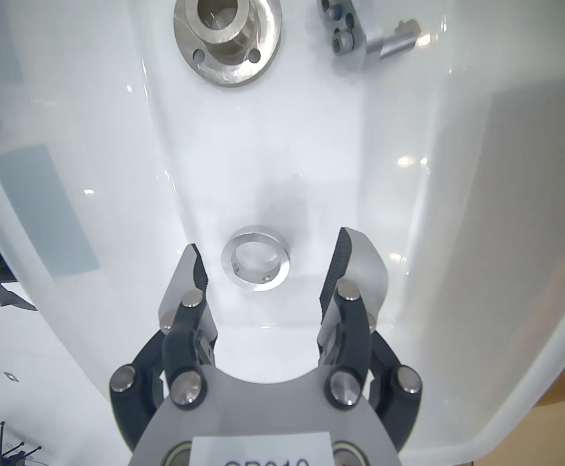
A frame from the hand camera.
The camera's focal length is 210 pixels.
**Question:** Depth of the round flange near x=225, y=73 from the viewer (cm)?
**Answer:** Maybe 11.2 centimetres.

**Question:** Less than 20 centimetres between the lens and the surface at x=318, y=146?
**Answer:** Yes

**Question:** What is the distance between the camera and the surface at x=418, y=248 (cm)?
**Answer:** About 16.0 centimetres.

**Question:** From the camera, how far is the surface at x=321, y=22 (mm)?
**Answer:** Looks like 108 millimetres.

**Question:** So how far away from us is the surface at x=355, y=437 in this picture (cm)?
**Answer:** It's roughly 4.9 centimetres from the lens.

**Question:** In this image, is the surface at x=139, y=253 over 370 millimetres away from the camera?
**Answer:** No

